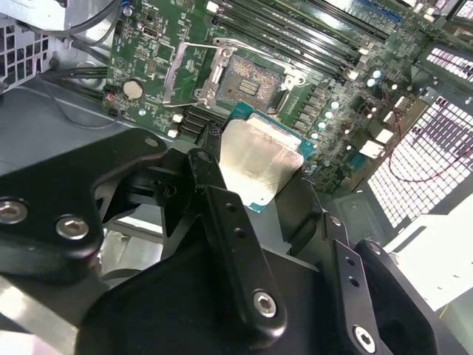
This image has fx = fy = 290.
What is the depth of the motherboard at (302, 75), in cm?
28.9
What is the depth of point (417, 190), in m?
0.263
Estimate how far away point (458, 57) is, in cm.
23.9
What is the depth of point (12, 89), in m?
0.299
